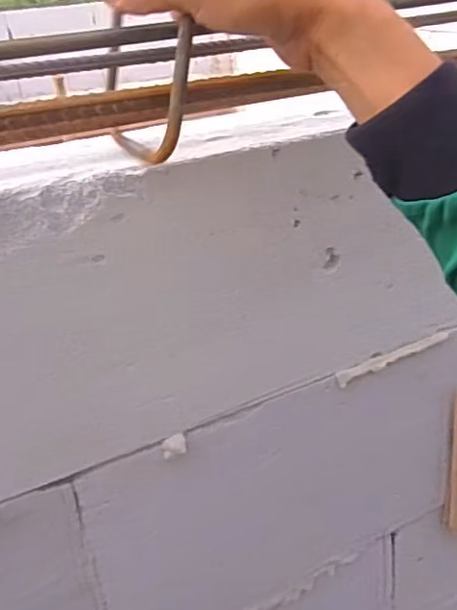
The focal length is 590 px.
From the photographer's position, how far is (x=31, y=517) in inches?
16.71

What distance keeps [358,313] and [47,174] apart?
25.9 centimetres

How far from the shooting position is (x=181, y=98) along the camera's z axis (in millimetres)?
295

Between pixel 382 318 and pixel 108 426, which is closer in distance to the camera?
pixel 108 426

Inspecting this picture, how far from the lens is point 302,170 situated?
387 mm

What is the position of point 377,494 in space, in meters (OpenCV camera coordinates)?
(0.137, 0.166, 0.577)

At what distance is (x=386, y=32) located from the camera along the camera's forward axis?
9.66 inches

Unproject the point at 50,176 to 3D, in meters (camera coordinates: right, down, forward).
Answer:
(-0.105, -0.077, 0.343)

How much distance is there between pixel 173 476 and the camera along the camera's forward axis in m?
0.46

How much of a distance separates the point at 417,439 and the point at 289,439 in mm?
143

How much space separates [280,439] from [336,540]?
14.4 centimetres

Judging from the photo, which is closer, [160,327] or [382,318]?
[160,327]

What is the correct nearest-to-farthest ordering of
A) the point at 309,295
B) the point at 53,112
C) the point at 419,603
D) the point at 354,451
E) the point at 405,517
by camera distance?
the point at 53,112, the point at 309,295, the point at 354,451, the point at 405,517, the point at 419,603

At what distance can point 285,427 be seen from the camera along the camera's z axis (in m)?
0.49

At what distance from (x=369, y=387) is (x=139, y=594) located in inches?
9.20

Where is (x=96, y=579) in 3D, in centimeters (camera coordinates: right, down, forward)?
(-9.3, 19.0, 47.5)

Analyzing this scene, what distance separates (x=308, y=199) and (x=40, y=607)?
337mm

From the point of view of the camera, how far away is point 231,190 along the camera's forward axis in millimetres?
372

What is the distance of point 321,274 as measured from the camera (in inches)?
17.10

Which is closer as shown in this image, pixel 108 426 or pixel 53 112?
pixel 53 112

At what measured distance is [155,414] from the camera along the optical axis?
429 mm

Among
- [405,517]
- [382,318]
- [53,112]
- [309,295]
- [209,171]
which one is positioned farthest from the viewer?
[405,517]

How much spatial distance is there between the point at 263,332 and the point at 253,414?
0.225 ft
